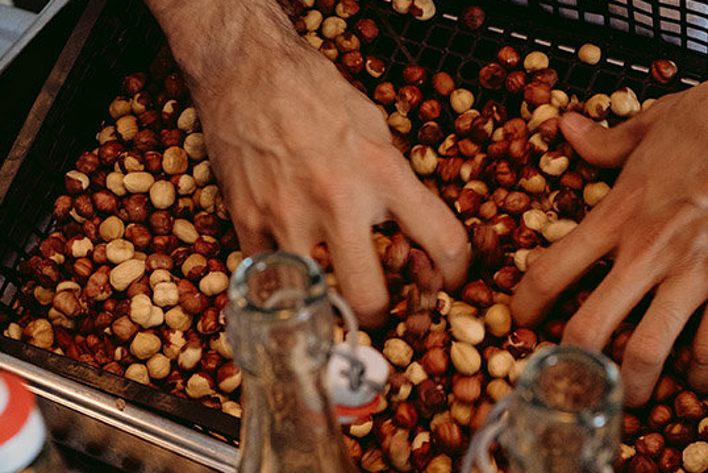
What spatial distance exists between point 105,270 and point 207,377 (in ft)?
0.51

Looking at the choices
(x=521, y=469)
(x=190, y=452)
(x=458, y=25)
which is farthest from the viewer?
(x=458, y=25)

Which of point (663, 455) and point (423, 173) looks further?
point (423, 173)

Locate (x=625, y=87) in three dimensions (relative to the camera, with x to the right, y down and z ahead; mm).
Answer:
(251, -137, 1009)

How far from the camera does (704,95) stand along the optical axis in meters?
0.88

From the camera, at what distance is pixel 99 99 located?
3.53 feet

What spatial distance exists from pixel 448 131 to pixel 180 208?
27 centimetres

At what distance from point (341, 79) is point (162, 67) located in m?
0.22

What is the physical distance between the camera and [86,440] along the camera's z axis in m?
0.81

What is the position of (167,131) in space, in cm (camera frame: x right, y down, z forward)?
(-19, -10, 105)

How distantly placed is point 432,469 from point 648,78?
44 centimetres

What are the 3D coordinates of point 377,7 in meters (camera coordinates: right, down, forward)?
(0.02, -0.23, 1.09)

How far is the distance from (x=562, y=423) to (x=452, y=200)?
58cm

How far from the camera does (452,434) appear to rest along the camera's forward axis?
812 millimetres

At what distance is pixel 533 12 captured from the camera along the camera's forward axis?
1.05 m

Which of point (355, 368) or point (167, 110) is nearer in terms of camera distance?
point (355, 368)

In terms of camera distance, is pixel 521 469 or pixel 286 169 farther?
pixel 286 169

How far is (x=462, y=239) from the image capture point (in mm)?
897

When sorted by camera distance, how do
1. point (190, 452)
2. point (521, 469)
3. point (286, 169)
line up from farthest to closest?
point (286, 169) → point (190, 452) → point (521, 469)

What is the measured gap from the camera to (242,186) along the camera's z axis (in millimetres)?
925

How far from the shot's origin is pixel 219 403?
853 mm

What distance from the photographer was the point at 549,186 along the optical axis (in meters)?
0.97

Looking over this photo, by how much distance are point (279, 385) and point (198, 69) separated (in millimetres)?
571
